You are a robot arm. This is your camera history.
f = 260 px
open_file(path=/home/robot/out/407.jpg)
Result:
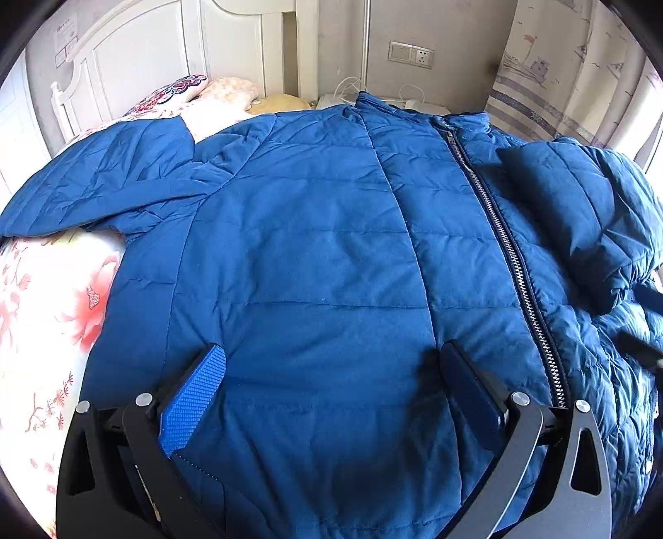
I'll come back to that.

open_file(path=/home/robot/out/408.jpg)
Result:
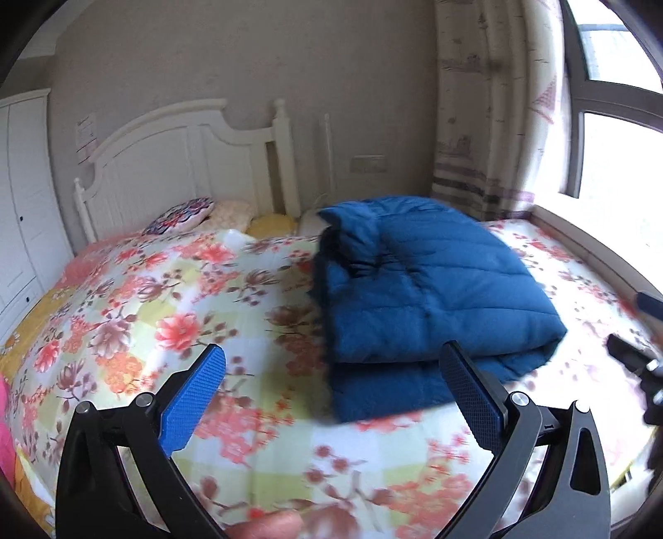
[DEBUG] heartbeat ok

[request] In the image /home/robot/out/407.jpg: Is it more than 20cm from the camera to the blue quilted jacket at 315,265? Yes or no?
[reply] No.
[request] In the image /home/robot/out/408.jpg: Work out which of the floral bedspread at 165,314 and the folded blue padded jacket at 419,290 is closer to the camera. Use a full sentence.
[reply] Comparing how far the floral bedspread at 165,314 and the folded blue padded jacket at 419,290 are from the camera, the nearer is the folded blue padded jacket.
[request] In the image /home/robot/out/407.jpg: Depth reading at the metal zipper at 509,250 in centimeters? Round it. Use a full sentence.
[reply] Relative to the camera, the metal zipper at 509,250 sits at a depth of 14cm.
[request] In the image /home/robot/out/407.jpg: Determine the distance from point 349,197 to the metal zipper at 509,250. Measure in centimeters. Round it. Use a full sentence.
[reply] Measured in 3D, the distance from point 349,197 to the metal zipper at 509,250 is 12cm.
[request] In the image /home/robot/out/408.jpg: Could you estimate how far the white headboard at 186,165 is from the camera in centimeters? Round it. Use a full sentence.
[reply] The range from the camera to the white headboard at 186,165 is 104cm.
